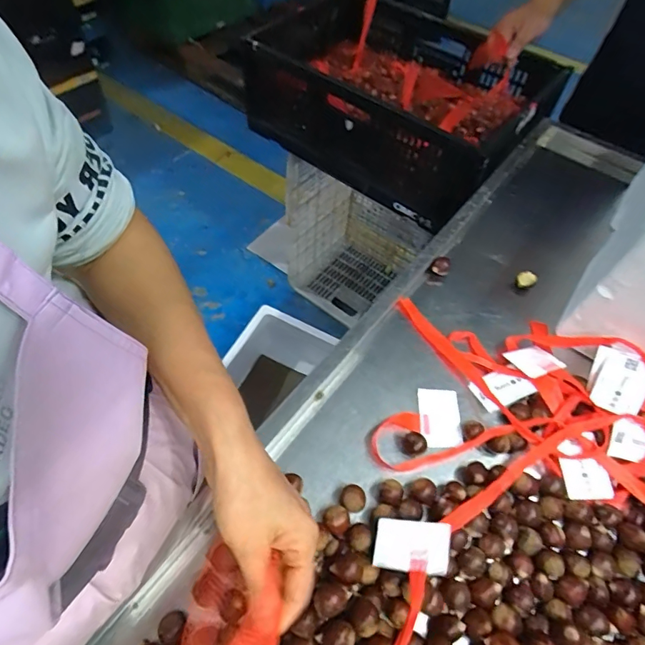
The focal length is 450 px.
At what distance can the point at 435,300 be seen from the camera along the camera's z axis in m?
0.571

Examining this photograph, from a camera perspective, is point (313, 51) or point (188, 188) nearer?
point (313, 51)

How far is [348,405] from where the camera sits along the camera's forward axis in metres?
0.484

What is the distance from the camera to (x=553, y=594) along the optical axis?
0.392m

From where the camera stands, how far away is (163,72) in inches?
77.04

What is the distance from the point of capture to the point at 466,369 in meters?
0.510

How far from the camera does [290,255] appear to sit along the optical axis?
1.417m

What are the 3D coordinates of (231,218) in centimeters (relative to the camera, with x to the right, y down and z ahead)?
(-35.4, -40.4, 170.7)

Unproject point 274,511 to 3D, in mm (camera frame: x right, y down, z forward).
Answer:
(-31, 122, 292)

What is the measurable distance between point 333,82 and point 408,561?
0.814m

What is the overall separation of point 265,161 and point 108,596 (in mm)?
1734

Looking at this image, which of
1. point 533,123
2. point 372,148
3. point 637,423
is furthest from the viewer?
point 372,148

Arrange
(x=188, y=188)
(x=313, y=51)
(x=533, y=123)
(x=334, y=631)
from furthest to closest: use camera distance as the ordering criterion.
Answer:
(x=188, y=188), (x=313, y=51), (x=533, y=123), (x=334, y=631)

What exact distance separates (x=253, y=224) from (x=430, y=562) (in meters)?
1.468

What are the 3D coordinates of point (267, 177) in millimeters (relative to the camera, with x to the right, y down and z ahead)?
(-220, -580, 1765)

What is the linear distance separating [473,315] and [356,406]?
187 millimetres

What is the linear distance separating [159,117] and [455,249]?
1742 mm

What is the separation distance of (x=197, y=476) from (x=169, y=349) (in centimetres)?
16.2

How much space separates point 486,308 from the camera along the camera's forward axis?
55.8 centimetres

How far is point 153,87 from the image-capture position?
6.500 ft

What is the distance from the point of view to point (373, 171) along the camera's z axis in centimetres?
93.1

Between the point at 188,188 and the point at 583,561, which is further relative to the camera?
the point at 188,188

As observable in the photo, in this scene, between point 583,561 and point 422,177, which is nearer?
point 583,561
